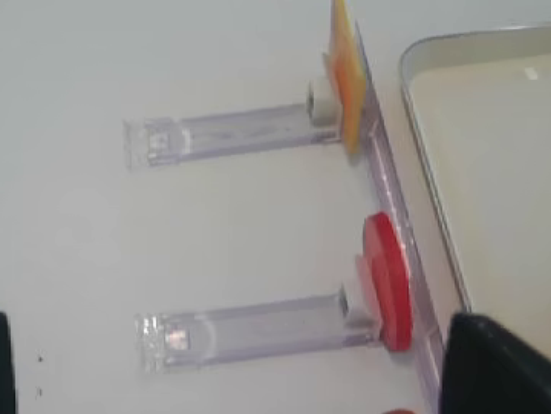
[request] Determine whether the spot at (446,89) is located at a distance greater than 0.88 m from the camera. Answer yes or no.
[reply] no
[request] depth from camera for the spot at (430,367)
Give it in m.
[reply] 0.459 m
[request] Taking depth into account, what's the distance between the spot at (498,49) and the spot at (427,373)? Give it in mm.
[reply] 248 mm
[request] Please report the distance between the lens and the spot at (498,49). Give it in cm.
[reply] 56.1 cm
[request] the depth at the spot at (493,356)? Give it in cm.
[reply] 10.3 cm
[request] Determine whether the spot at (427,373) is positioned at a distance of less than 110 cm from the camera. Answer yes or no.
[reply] yes
